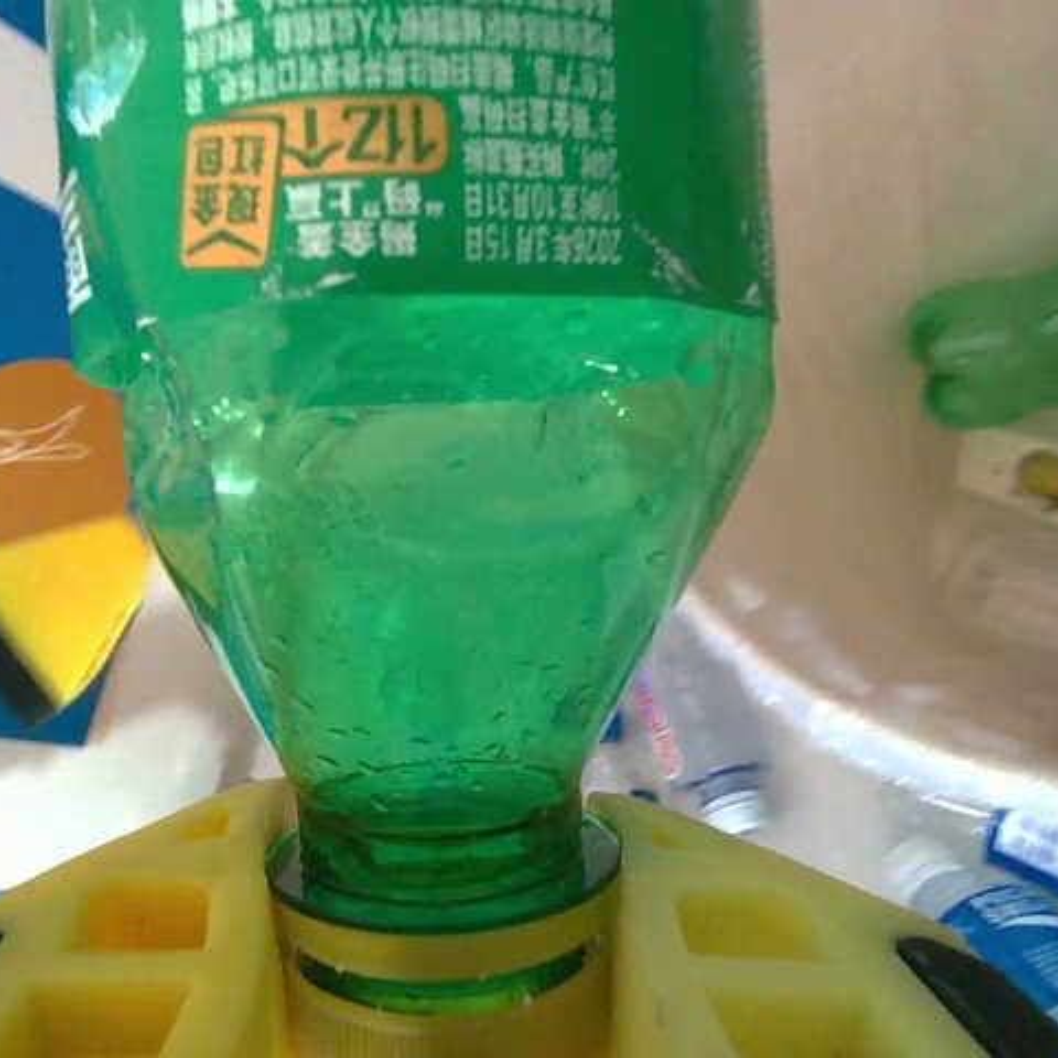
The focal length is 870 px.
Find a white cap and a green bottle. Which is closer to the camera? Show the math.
White cap: at (918, 860), depth ≈ 38.9 cm
Green bottle: at (1021, 347), depth ≈ 32.8 cm
Compare the depths: 32.8 < 38.9
Answer: green bottle
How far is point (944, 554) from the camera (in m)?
0.421
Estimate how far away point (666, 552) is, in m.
0.080
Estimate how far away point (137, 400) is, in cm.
7.7
